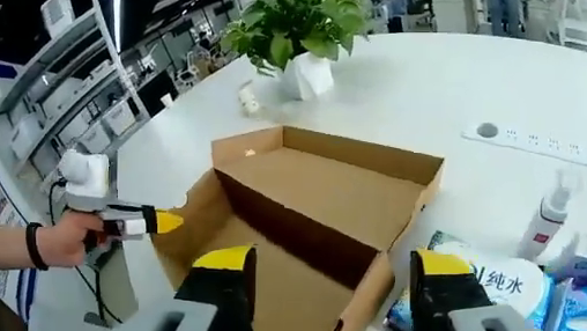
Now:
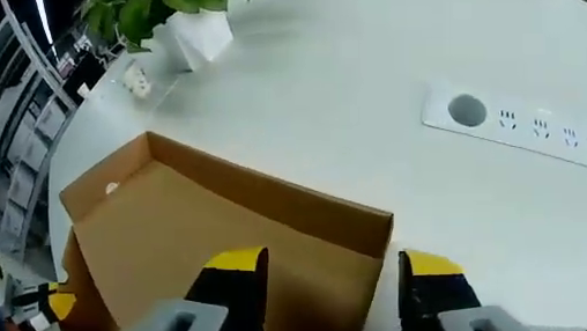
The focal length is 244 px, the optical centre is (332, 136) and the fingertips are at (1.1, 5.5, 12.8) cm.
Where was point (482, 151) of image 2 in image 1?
[494, 150]
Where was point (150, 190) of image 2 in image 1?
[282, 161]
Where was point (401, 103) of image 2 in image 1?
[450, 126]
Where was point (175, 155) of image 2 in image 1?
[304, 140]
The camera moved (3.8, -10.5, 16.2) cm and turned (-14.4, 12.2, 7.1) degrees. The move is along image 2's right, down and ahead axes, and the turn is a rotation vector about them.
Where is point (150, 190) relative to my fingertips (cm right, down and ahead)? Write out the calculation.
Match in image 1: (282, 161)
Lens distortion: too large to triangulate
Depth ~ 21.3 cm
Right of the camera ~ -20.3 cm
Down from the camera ~ 6.0 cm
From the fingertips = (right, down, depth) - fingertips = (-20.3, 6.0, 21.3) - (1.1, 5.5, 12.8) = (-21.4, 0.5, 8.5) cm
Between the fingers? no
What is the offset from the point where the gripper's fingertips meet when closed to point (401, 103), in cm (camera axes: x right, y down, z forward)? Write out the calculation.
Match in image 1: (450, 126)
Lens distortion: small
Corrected for the turn = (450, 126) rotated by (14.4, -12.2, -7.1) degrees = (389, 54)
Parallax in y = 54 - 103 = -49 px
Pixels from centre = 54 - 136 = -82 px
Depth = (focal length * move down - pixels from centre * move ahead) / parallax = (244 * (-10.5) - (-82) * 16.2) / (-49) = (-2562 - (-1328.4)) / (-49) = -1233.6 / (-49) = 25.2 cm
Right of the camera ~ 7.3 cm
Down from the camera ~ -3.5 cm
From the fingertips = (right, down, depth) - fingertips = (7.3, -3.5, 25.2) - (1.1, 5.5, 12.8) = (6.2, -9.0, 12.4) cm
Between the fingers? no
